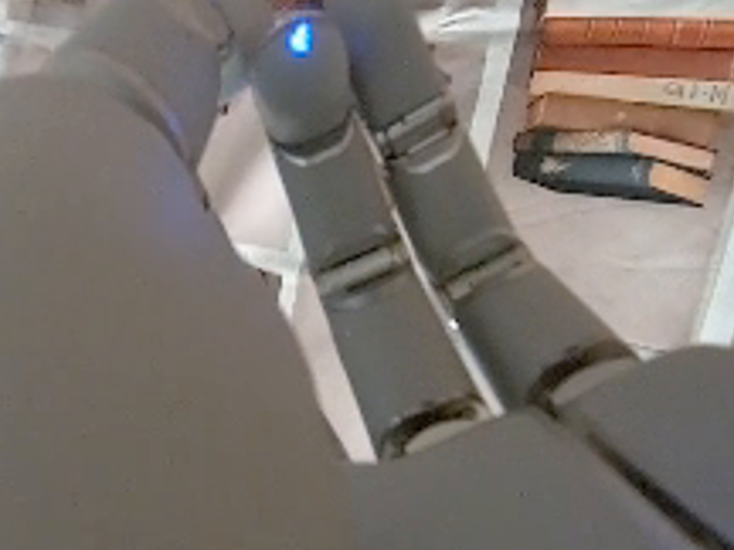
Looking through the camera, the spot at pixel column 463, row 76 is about 61.6 cm away.
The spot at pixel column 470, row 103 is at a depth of 61.3 cm.
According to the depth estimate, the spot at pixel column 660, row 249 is 54.5 cm from the camera.
